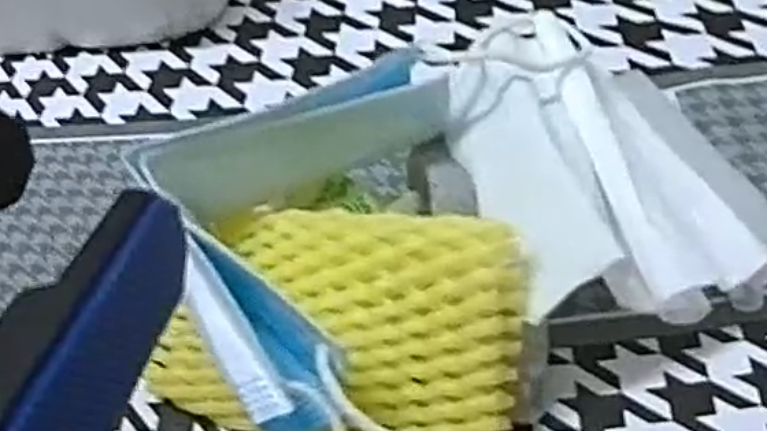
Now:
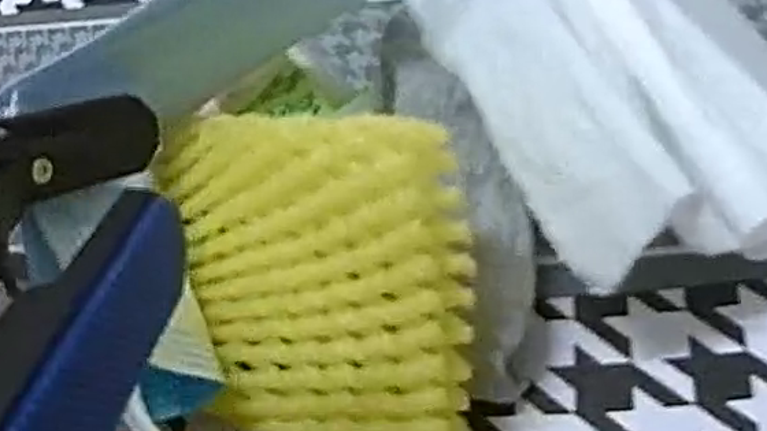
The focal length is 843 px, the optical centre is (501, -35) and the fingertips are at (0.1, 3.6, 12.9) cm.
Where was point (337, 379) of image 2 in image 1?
[406, 416]
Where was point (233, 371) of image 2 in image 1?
[310, 414]
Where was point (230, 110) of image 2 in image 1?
[289, 214]
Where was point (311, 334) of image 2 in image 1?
[381, 382]
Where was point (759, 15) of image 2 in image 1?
[708, 128]
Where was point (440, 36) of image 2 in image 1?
[461, 154]
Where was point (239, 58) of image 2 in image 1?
[301, 172]
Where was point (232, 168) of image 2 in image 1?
[308, 258]
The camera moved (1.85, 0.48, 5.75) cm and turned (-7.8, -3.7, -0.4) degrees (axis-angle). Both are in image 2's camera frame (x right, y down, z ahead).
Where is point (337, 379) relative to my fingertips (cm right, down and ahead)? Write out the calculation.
Match in image 1: (406, 416)
Lens distortion: large, but it mostly cancels out here
With the camera's turn undone = (406, 416) rotated by (7.8, 3.7, 0.4) degrees = (462, 275)
Disparity in x = 462 − 337 = 125 px
Pixels from centre = 462 − 501 = -39 px
Depth = (focal length × move right − pixels from centre × move ahead) ÷ disparity = (843 × 1.85 − (-39) × 5.75) ÷ 125 = (1559.55 − (-224.25)) ÷ 125 = 1783.8 ÷ 125 = 14.3 cm
Right of the camera ≈ -3.1 cm
Down from the camera ≈ 7.9 cm
From the fingertips = (right, down, depth) − fingertips = (-3.1, 7.9, 14.3) − (0.1, 3.6, 12.9) = (-3.2, 4.3, 1.4) cm
Is that point where the fingertips would close? no
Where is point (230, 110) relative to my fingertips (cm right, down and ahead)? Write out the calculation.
Match in image 1: (289, 214)
Lens distortion: large, but it mostly cancels out here
With the camera's turn undone = (289, 214) rotated by (7.8, 3.7, 0.4) degrees = (350, 90)
Disparity in x = 350 − 230 = 120 px
Pixels from centre = 350 − 501 = -151 px
Depth = (focal length × move right − pixels from centre × move ahead) ÷ disparity = (843 × 1.85 − (-151) × 5.75) ÷ 120 = (1559.55 − (-868.25)) ÷ 120 = 2427.8 ÷ 120 = 20.2 cm
Right of the camera ≈ -6.8 cm
Down from the camera ≈ 3.6 cm
From the fingertips = (right, down, depth) − fingertips = (-6.8, 3.6, 20.2) − (0.1, 3.6, 12.9) = (-6.9, 0.0, 7.3) cm
Is that point where the fingertips would close? no
